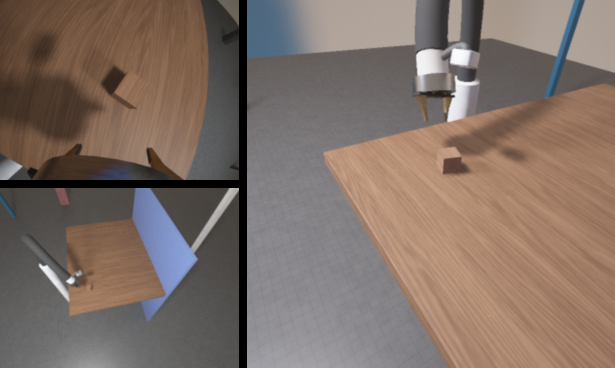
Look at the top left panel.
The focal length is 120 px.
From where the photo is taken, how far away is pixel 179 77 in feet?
0.65

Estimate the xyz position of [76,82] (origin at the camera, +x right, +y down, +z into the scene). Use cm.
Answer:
(-5.8, -1.1, 15.6)

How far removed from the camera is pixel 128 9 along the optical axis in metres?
0.20

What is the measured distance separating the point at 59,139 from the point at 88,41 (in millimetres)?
148

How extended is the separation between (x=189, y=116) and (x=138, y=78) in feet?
0.44

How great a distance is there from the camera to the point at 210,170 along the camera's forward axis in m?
1.14

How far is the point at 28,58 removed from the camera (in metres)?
0.14

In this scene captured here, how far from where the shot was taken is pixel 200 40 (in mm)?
236

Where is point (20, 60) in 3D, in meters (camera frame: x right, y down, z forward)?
(-0.156, -0.049, 0.140)

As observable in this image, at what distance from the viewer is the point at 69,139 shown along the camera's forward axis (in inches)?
5.57

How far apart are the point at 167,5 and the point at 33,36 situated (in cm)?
29.8

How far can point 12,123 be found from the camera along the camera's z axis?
0.12 meters

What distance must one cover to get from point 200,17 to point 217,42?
216.5cm

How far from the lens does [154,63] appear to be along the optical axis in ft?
0.62

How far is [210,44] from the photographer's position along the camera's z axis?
1494mm

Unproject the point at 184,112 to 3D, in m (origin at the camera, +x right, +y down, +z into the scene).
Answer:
(0.118, 0.038, 0.189)

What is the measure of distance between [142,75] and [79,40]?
111 millimetres
